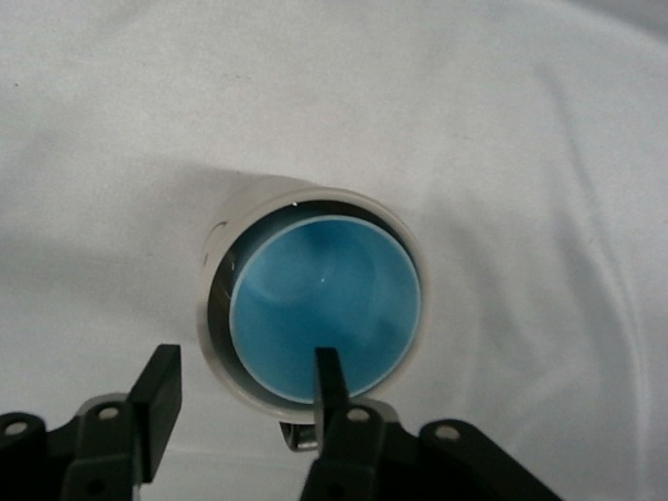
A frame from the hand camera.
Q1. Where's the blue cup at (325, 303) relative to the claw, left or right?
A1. right

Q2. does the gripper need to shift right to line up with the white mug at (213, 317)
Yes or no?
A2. no

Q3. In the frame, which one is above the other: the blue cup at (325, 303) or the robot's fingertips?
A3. the blue cup at (325, 303)

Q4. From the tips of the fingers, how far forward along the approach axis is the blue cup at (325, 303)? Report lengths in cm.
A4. 7.9 cm

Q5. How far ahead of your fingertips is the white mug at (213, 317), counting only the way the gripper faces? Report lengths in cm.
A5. 2.0 cm

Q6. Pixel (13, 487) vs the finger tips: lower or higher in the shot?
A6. lower

